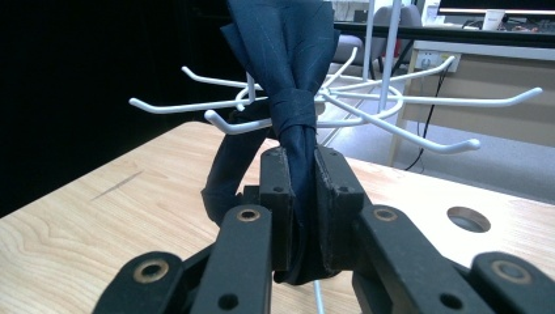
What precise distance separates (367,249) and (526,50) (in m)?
1.443

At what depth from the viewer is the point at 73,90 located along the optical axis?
1016 millimetres

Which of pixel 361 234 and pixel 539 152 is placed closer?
pixel 361 234

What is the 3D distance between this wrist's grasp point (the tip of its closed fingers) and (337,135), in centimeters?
192.6

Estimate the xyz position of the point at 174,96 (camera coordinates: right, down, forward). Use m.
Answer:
(-0.510, -0.302, 1.419)

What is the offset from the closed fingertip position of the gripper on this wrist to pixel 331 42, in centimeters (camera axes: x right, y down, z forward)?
(1.5, -5.5, 0.9)

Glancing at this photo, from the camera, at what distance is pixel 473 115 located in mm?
1271

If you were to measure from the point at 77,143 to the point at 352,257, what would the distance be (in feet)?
4.149

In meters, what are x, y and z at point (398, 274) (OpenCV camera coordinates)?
(0.023, 0.022, 0.053)

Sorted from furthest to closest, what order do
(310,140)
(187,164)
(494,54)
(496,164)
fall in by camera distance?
1. (496,164)
2. (494,54)
3. (187,164)
4. (310,140)

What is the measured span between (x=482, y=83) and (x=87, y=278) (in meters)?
1.469

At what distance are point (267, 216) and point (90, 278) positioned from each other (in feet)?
1.036

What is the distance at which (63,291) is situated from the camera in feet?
0.926

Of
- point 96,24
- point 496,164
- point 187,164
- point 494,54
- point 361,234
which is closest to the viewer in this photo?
point 361,234

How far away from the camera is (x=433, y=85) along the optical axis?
1.281 m

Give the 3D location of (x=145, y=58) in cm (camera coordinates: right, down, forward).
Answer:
(-56.9, -42.8, 123.0)

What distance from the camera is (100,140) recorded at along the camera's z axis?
1150 millimetres

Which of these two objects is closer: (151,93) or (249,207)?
(249,207)

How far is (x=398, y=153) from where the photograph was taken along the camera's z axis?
1.684 m

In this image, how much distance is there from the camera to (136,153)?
0.514 m

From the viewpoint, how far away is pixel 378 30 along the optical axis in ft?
3.275

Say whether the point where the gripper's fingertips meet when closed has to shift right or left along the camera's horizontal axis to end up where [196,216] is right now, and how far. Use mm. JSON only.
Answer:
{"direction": "left", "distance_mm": 114}

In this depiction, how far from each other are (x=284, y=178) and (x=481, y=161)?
1.967 m

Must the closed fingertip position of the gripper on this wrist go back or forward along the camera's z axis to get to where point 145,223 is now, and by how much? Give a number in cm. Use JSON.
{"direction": "forward", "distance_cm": 25.1}

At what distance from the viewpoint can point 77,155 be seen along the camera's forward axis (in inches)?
42.75

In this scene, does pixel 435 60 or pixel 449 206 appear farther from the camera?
pixel 435 60

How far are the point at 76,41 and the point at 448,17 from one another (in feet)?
5.795
